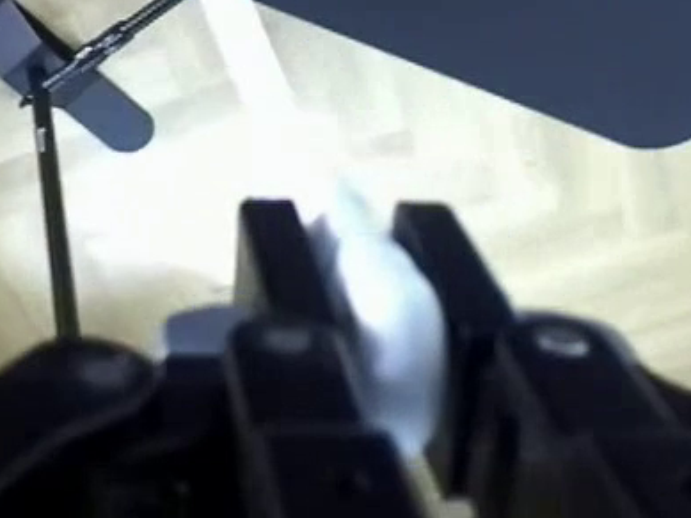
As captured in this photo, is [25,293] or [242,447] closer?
[242,447]

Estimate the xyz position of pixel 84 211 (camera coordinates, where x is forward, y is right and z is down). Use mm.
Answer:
(1893, -385, -68)

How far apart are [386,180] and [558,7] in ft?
3.315

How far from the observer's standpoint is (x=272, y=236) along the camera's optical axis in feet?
0.516

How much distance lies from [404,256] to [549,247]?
195.8 centimetres

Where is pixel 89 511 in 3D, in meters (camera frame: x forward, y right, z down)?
(0.119, -0.023, 0.023)

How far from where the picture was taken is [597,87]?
97.5 centimetres

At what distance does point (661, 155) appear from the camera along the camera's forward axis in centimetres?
201.5

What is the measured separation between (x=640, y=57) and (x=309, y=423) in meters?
0.893

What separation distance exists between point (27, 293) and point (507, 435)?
1.878m

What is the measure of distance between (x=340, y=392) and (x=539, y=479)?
0.019 meters

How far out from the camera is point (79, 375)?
117 mm

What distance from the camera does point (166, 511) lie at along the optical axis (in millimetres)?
123

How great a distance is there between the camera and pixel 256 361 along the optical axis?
4.98 inches

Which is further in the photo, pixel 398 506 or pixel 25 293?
pixel 25 293

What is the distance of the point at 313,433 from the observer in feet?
0.353

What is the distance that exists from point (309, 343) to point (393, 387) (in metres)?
0.021

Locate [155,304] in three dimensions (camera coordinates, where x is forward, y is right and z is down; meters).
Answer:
(2.046, -0.300, 0.072)

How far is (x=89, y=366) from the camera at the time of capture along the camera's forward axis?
0.118 metres

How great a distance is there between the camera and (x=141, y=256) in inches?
77.71
